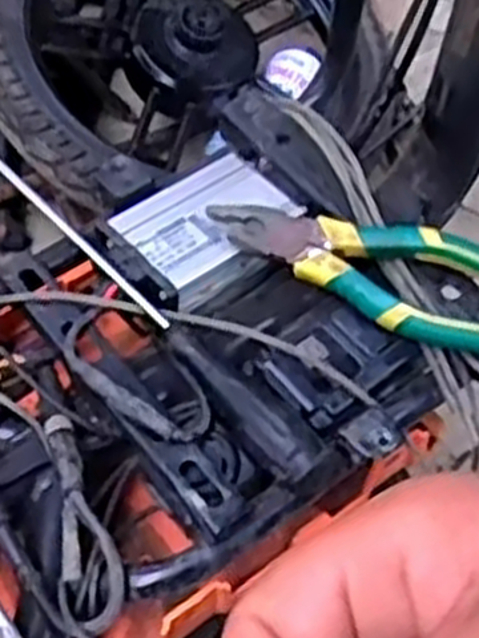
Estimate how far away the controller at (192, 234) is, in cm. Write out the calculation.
Endpoints: (107, 223), (305, 210)
Physical size ~ 11.7 cm
Apparent size = sqrt((305 - 107)**2 + (223 - 210)**2) = 198 px
Focal length ~ 1030 px
Distance from the camera = focal length * physical size / apparent size = 1030 * 11.7 / 198 = 60.9 cm
